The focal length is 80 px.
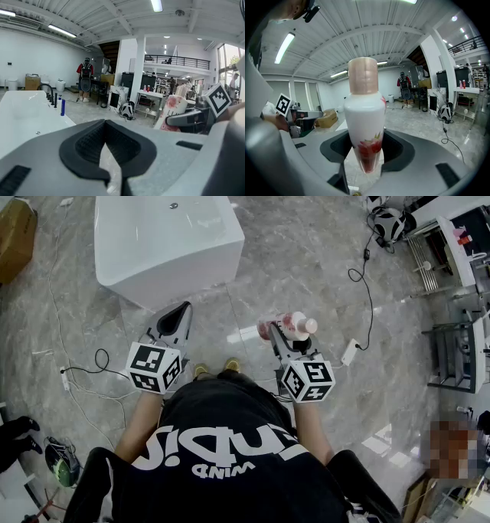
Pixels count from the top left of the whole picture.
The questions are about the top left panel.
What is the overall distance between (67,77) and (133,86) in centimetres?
363.7

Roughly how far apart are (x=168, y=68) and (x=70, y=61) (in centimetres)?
873.3

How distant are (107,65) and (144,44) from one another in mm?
2046

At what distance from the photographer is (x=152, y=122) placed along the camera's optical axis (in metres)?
2.305

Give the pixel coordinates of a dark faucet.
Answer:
(47, 92)

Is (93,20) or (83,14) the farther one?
(93,20)

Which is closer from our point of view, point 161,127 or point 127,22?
point 161,127

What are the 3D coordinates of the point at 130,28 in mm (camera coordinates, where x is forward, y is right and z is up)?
(2091, 394, 2309)

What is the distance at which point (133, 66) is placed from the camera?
3901 mm

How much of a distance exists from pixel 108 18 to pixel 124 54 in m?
1.675

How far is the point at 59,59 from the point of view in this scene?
2.846 metres

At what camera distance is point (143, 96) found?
2707 millimetres

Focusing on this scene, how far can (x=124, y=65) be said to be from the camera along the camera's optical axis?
10.986 ft

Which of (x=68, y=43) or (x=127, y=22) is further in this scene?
(x=68, y=43)

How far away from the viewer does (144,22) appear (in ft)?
5.943

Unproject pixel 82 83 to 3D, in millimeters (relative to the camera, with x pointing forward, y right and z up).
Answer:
(2433, -1344, 476)

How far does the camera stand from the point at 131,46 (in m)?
3.599

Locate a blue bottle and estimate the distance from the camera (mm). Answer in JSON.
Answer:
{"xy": [62, 107], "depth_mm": 664}

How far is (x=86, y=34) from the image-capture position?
2353mm

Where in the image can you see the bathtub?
(16, 125)

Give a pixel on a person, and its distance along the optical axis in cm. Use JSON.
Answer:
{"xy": [85, 79], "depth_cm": 246.0}
